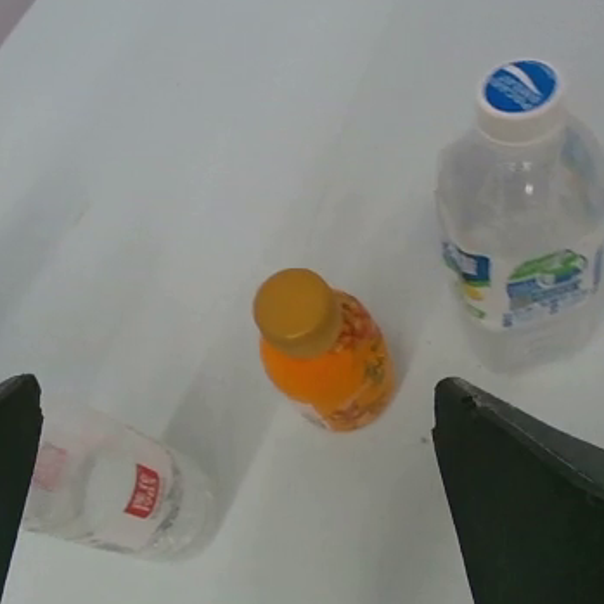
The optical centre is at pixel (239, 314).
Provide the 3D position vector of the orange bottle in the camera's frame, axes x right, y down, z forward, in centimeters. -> (4.0, 1.5, 32.5)
